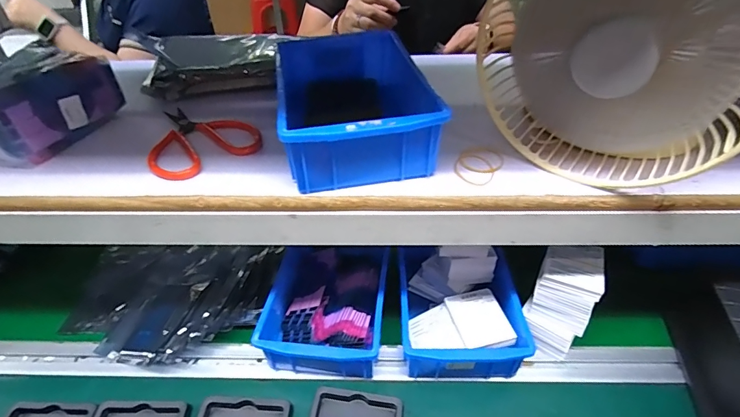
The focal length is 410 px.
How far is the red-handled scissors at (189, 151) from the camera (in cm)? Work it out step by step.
Edge pixels: (147, 162), (261, 135)
Real size across the view ≈ 11.8 cm
Apparent size = √((261 − 147)² + (162 − 135)²) = 117 px
Depth = focal length × real size / apparent size = 410 × 11.8 / 117 = 41.4 cm
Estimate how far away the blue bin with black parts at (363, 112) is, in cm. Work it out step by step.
Edge pixels: (277, 112), (451, 112)
Real size across the view ≈ 16.6 cm
Apparent size = 451 − 277 = 174 px
Depth = focal length × real size / apparent size = 410 × 16.6 / 174 = 39.1 cm
